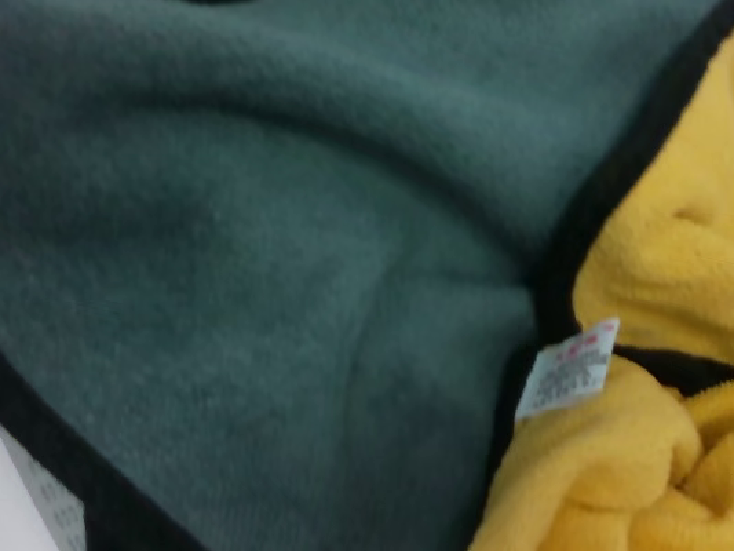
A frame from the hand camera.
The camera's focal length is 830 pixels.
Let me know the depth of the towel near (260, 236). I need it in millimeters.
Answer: 181
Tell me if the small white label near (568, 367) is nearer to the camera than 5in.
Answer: no
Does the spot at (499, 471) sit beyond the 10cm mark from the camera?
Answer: yes
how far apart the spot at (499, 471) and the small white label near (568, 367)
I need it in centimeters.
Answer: 3.2
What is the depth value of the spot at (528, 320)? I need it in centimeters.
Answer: 22.5
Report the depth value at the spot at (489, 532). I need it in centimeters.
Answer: 19.1
